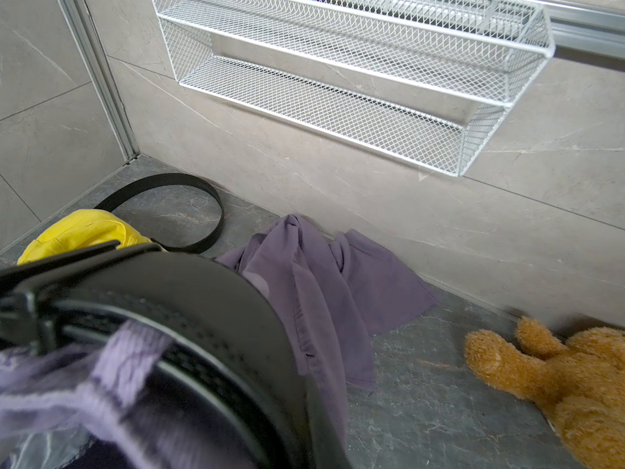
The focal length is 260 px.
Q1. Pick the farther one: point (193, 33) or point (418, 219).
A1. Point (418, 219).

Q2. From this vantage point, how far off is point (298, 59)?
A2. 41.4 centimetres.

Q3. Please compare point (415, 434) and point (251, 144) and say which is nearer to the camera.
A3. Point (415, 434).

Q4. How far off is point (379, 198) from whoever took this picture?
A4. 52.0 centimetres.

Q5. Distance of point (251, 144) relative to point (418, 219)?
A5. 36.5 centimetres.

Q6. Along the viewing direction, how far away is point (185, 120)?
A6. 58.0 centimetres.

